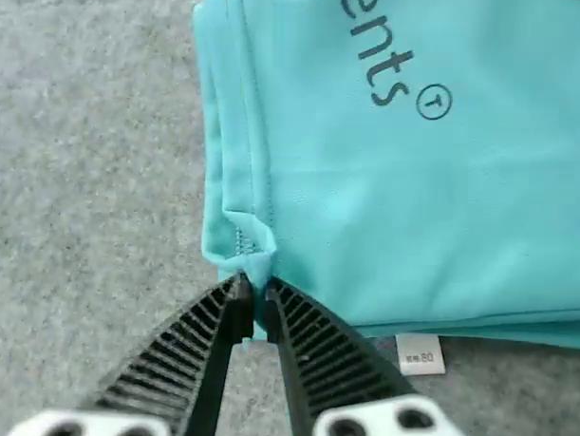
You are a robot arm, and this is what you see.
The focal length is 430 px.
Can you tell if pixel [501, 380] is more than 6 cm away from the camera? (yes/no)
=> Yes
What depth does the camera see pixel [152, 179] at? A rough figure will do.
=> 19 cm.
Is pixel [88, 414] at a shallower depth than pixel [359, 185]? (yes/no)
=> Yes
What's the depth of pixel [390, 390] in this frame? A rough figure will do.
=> Roughly 8 cm.
